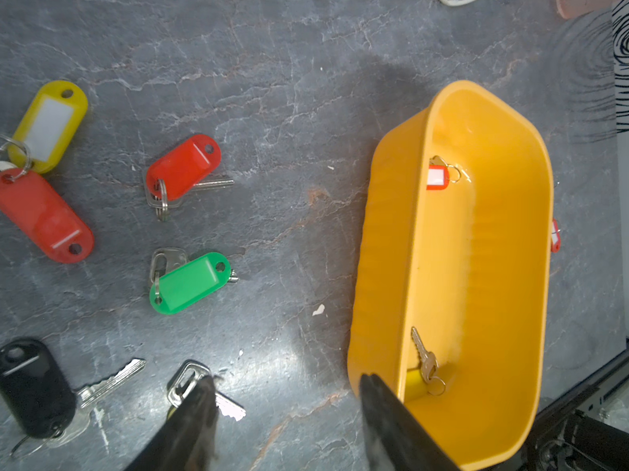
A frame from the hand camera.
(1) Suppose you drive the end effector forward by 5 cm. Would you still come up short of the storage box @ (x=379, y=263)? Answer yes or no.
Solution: Yes
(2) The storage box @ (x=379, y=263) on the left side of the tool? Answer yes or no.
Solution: No
